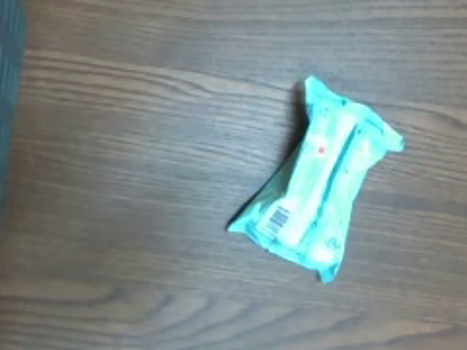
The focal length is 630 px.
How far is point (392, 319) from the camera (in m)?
0.467
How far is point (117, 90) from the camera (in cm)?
46.9
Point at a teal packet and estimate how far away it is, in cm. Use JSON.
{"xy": [296, 214], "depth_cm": 44.2}
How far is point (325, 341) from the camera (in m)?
0.460
